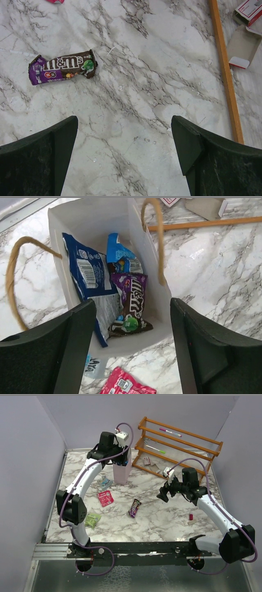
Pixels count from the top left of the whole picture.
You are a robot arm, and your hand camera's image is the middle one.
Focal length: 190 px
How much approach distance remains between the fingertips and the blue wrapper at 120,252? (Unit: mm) 133 millimeters.
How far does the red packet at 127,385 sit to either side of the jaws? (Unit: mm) Left: 19 millimeters.
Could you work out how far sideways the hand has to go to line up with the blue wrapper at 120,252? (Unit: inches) Left: 0.9 inches.
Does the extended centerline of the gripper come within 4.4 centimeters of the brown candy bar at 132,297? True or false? False.
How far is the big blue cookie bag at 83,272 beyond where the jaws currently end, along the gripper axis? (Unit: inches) 2.9 inches.
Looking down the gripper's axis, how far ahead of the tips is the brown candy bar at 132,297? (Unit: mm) 76 millimeters.
